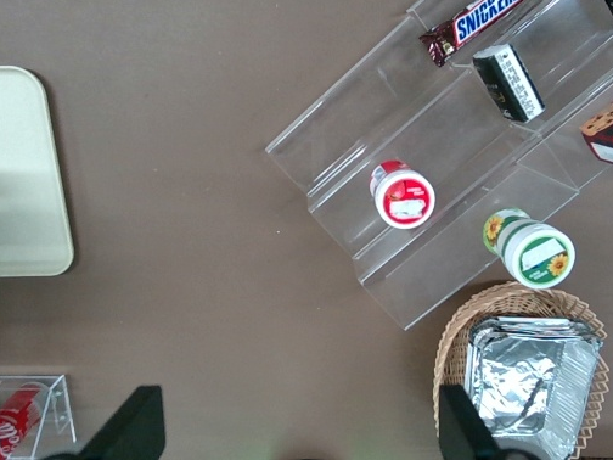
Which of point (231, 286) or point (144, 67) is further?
point (231, 286)

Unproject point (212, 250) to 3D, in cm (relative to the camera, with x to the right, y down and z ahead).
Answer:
(-12.0, 2.6, 62.6)

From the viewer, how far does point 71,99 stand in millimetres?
570

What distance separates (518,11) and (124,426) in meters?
0.545

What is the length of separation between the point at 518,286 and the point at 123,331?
0.522 meters

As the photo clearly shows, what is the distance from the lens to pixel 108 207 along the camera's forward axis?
0.612 m

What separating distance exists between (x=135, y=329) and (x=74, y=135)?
0.261m

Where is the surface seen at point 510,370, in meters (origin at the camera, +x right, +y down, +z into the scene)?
(0.267, 0.184, 0.623)

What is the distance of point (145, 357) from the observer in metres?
0.679

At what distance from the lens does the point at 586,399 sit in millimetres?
615

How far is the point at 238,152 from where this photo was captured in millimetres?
587

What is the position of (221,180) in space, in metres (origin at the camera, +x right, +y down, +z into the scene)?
(-0.103, -0.061, 0.598)

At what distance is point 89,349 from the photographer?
2.228 ft

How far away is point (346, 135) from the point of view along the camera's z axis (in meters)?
0.576

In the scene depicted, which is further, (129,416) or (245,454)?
(245,454)

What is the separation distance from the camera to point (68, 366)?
689mm

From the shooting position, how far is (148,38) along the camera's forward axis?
0.548 meters

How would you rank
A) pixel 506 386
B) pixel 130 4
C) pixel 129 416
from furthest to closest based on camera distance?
1. pixel 506 386
2. pixel 130 4
3. pixel 129 416

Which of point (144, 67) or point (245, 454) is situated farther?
point (245, 454)

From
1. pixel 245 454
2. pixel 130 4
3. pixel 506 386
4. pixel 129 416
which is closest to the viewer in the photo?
pixel 129 416

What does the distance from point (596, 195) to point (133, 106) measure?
22.67 inches

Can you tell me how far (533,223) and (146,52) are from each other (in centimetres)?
44.5

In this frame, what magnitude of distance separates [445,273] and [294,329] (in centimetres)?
22.5
